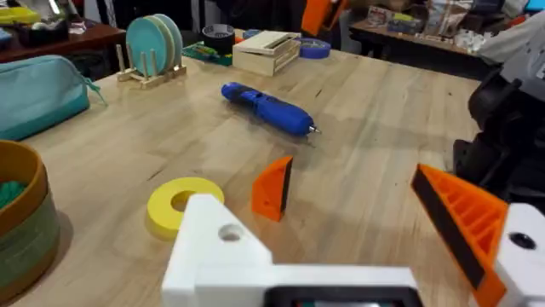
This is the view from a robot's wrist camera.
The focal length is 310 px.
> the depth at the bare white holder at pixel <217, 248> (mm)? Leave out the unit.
124
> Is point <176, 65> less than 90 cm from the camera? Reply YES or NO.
YES
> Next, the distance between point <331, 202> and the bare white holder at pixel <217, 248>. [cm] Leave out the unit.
30
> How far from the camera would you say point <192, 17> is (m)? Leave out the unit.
2.33
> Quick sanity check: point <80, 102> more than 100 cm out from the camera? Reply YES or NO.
NO
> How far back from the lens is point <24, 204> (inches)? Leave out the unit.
10
